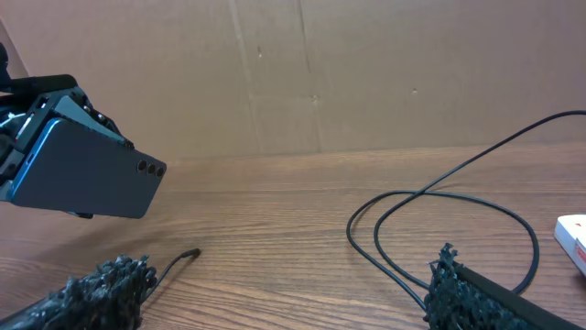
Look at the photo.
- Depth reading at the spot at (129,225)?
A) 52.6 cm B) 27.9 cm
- A
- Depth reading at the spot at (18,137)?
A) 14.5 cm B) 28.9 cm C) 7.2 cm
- B
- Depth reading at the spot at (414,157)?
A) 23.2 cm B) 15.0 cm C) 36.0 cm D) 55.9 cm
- D
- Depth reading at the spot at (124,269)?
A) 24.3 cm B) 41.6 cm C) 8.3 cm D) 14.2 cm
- C
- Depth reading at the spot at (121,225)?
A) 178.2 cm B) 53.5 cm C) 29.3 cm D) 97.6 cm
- B
